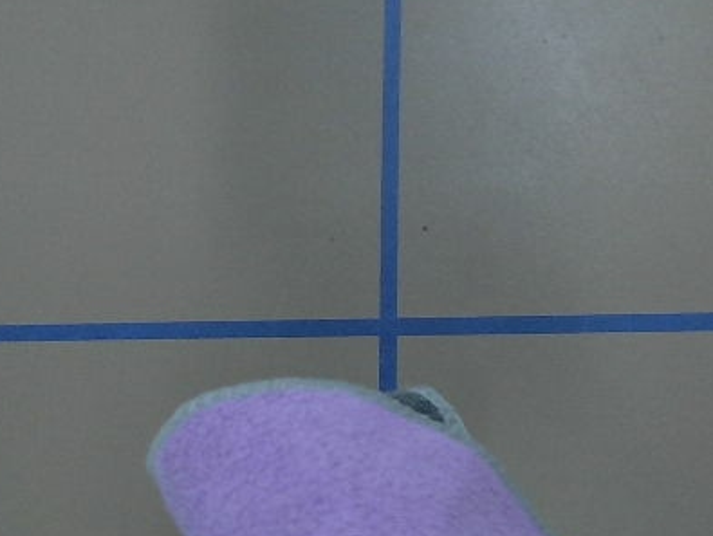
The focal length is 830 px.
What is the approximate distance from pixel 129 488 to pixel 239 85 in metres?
0.25

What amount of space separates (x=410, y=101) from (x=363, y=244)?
90mm

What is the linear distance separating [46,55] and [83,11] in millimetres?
36

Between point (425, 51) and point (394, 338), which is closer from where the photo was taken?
point (394, 338)

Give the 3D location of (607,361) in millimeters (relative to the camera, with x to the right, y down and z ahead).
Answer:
(138, 51, 452)

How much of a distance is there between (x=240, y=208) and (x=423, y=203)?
4.25 inches

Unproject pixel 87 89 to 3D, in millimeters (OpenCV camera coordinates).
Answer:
(-166, -110, 529)

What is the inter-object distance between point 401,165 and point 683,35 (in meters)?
0.18

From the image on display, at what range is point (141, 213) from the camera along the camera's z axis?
20.02 inches

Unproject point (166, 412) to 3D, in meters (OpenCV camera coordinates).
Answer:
(-0.110, 0.084, 0.483)

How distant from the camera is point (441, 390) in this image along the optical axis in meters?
0.46

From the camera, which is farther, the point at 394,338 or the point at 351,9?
the point at 351,9

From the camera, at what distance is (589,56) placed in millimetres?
488

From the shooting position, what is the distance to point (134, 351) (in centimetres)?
49.3

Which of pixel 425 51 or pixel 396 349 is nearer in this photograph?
pixel 396 349

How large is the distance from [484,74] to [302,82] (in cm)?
10.9

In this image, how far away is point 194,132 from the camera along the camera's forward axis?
1.686 ft

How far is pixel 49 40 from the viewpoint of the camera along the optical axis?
0.54 metres

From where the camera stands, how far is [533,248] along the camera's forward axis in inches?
18.53

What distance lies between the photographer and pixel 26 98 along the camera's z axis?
21.04 inches

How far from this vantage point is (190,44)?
526 millimetres
